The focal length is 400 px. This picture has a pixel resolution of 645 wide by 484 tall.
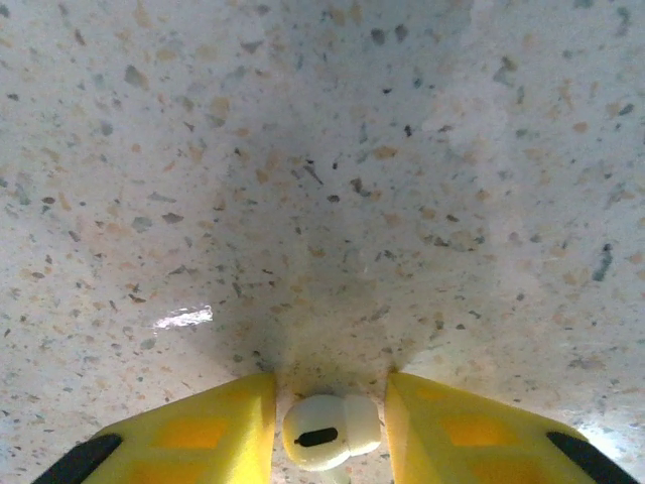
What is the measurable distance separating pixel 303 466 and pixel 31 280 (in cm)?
7.1

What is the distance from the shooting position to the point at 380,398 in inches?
3.65

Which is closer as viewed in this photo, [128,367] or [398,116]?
[398,116]

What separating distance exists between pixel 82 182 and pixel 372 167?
0.05m

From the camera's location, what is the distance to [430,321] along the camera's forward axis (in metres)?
0.08

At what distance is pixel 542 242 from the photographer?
0.07 metres

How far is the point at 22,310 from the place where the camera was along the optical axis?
0.09 metres

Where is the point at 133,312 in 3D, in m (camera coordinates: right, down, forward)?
(-0.041, 0.014, 0.085)

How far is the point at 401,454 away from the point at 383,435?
0.02m

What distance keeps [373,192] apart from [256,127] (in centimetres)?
2.2

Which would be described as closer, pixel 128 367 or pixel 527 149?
pixel 527 149

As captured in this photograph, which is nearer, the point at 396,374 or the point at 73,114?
the point at 73,114

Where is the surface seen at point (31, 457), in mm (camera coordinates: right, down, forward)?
(-86, 62, 115)

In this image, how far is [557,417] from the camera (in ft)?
0.30

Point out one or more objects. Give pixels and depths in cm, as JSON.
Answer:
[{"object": "speckled table", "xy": [323, 151], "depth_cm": 6.5}]

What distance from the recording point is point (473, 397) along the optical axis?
75 mm

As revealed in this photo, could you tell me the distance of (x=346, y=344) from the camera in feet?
0.28

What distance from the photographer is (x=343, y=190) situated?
0.07 meters
